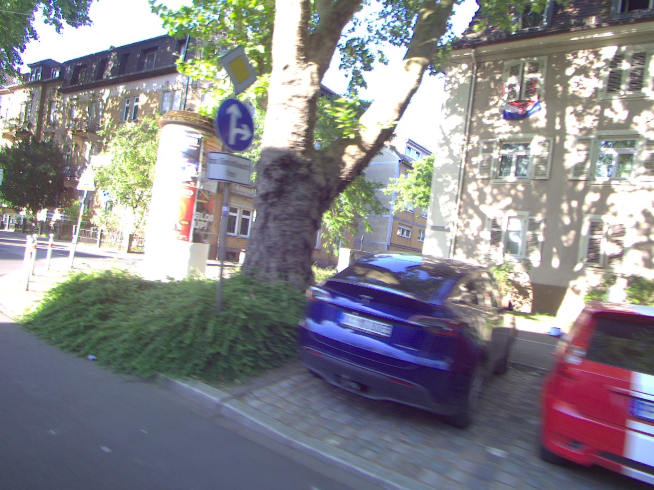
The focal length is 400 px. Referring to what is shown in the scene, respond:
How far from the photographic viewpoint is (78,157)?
33.6 metres

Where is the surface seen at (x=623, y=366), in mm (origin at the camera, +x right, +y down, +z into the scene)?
(2205, 869, 2911)

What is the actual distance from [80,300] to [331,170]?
416 cm

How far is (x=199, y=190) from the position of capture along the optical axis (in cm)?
949

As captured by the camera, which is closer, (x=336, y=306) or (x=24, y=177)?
(x=336, y=306)

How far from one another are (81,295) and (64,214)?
29108mm

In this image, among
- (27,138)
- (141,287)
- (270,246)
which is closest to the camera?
(270,246)

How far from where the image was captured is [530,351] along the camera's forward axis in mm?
8117

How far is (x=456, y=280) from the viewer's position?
4017 millimetres

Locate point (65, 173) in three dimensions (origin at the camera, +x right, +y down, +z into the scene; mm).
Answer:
(-20704, -5416, 32818)

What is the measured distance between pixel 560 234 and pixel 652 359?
43.5 feet

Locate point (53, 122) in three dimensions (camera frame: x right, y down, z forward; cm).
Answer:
(-2406, -1040, 3659)

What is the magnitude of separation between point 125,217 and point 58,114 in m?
16.1

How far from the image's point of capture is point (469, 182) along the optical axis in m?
16.4

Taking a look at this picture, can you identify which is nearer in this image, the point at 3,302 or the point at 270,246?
the point at 270,246

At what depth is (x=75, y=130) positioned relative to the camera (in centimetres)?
3204

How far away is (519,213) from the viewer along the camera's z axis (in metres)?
15.3

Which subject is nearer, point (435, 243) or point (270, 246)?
point (270, 246)

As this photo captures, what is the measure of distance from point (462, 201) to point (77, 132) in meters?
29.7

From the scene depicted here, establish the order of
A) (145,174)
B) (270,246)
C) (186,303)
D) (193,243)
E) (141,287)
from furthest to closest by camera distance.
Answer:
(145,174), (193,243), (141,287), (270,246), (186,303)

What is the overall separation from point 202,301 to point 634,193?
1486cm

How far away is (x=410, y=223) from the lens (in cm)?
4483

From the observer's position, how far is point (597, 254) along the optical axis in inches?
539
